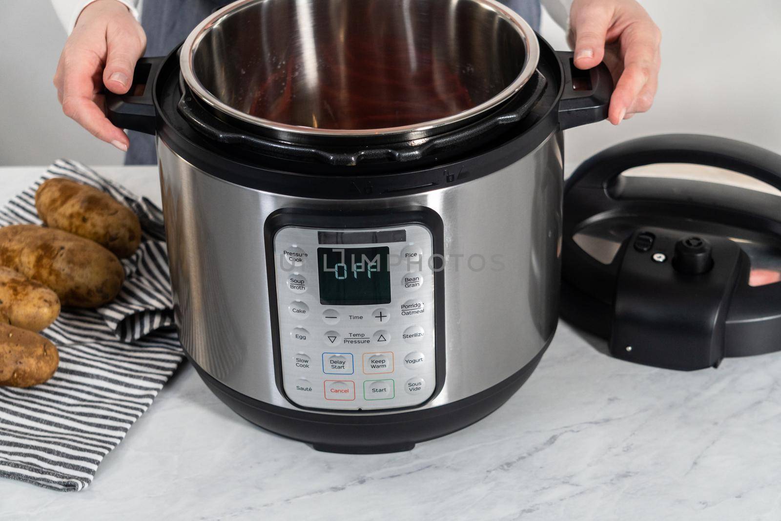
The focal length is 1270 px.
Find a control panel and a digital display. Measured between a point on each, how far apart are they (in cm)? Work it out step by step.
Control panel: at (356, 316), depth ≈ 83.0 cm
Digital display: at (354, 276), depth ≈ 81.7 cm
Offset in the image plane ≈ 2.6 cm
Depth offset = 83.0 − 81.7 = 1.3 cm
Distance = √(offset in the image plane² + depth offset²) = √(2.6² + 1.3²) = 2.9 cm
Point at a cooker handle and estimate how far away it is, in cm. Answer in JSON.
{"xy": [584, 93], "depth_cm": 87.9}
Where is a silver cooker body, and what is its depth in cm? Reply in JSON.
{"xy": [472, 291], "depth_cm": 85.1}
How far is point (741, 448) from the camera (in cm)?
95.3
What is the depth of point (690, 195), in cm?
110.5
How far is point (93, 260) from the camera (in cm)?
106.9
